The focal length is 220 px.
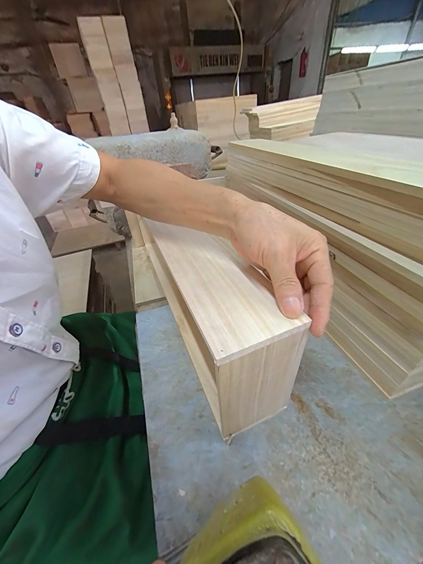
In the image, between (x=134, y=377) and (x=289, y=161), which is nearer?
(x=289, y=161)

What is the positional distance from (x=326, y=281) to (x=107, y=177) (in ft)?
0.958

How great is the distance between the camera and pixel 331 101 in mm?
650

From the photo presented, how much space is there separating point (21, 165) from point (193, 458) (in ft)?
1.203

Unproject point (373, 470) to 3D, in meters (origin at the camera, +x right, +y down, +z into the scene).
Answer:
(0.170, 0.198, 0.233)

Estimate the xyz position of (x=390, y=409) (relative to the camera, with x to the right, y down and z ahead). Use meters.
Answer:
(0.224, 0.161, 0.278)

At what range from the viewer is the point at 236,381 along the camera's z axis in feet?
0.626

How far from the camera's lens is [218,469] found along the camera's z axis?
0.242 meters

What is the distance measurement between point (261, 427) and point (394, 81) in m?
0.739

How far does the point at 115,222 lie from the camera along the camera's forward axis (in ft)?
2.220

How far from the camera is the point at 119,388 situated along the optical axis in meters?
0.378

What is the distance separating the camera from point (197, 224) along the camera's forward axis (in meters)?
0.266

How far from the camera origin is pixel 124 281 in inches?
68.72

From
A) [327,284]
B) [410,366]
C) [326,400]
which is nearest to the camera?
[327,284]

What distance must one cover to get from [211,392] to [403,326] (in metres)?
0.242

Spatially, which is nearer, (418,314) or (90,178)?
(418,314)

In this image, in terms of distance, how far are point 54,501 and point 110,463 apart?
0.064m

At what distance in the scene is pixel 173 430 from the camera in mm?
276

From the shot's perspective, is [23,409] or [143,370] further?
[143,370]

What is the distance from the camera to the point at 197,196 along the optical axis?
0.252 meters

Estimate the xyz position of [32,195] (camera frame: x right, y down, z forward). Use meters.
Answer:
(-0.207, -0.100, 0.257)

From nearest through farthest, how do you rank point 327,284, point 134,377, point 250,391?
point 327,284 → point 250,391 → point 134,377

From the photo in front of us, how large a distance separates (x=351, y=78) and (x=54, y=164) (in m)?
0.760
